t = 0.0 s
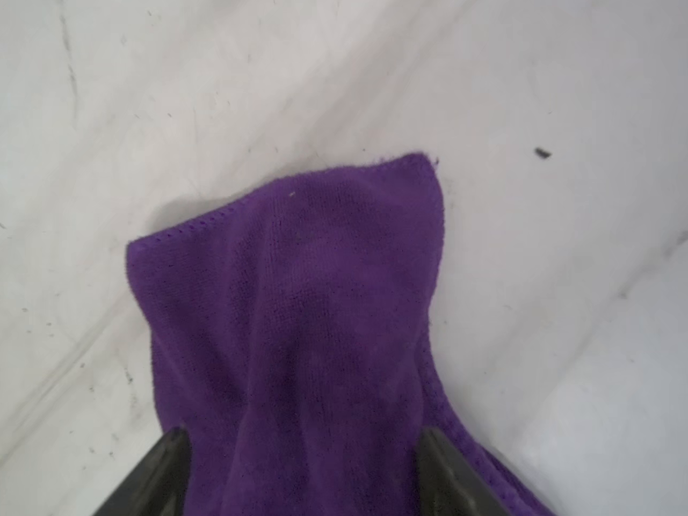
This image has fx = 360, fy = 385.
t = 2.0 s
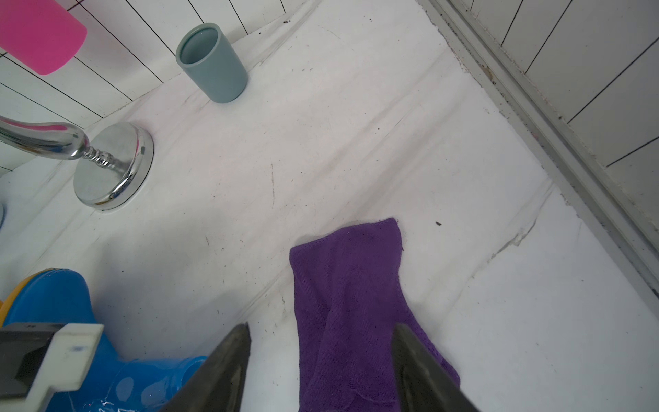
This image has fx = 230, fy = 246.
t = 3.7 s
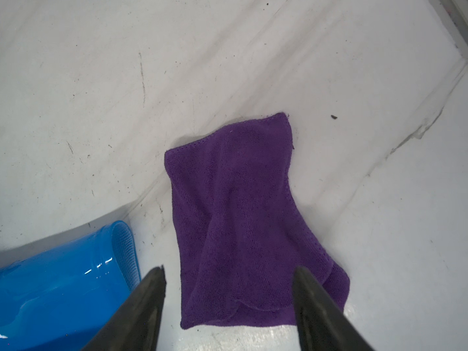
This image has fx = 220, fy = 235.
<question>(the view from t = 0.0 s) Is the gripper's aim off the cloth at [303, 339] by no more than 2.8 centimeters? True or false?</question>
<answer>True</answer>
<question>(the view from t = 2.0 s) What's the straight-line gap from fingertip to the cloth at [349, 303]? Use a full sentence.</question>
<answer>The Euclidean distance from the gripper fingertips to the cloth at [349, 303] is 13.7 centimeters.</answer>
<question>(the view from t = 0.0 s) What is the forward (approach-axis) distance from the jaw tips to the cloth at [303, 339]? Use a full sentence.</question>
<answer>Along the tool axis, the cloth at [303, 339] sits beyond the tool tip by 2.1 centimeters.</answer>
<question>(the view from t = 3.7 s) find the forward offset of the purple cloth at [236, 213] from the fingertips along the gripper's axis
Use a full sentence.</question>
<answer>Along where the gripper points, the separation between its tips and the purple cloth at [236, 213] is 8.5 centimeters.</answer>
